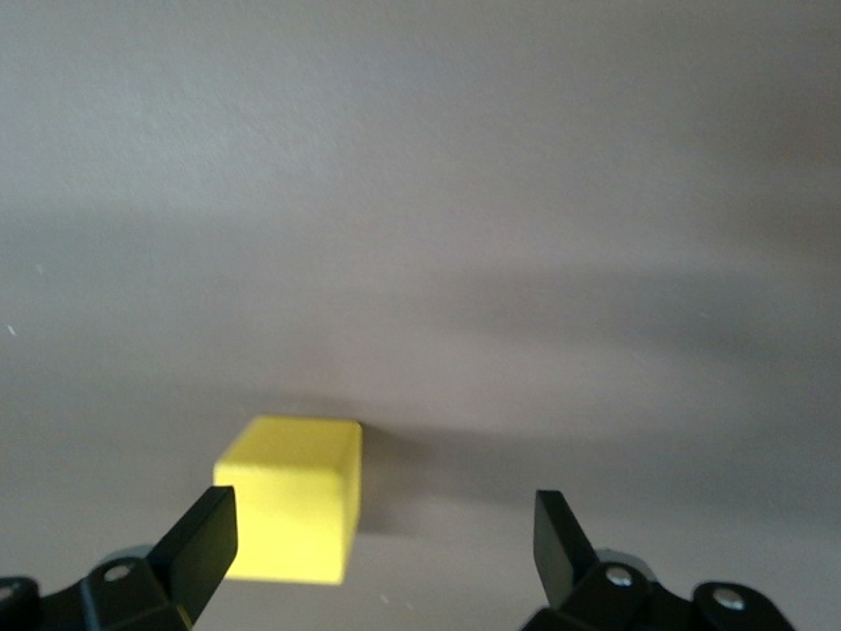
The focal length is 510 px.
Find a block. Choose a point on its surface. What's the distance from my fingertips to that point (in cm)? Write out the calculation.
Where the fingertips would meet: pixel (390, 502), depth ~ 16.4 cm
Block: pixel (293, 467), depth ~ 19.3 cm
Forward = object depth - fingertip depth = 19.3 - 16.4 = 2.9 cm
Right of the fingertips ~ -3.9 cm
Down from the fingertips ~ -0.3 cm
Distance = sqrt(forward**2 + right**2 + down**2) = sqrt(2.9**2 + (-3.9)**2 + (-0.3)**2) = 4.9 cm
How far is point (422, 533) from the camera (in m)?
0.248
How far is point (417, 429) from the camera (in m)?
0.238
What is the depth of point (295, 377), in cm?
23.5
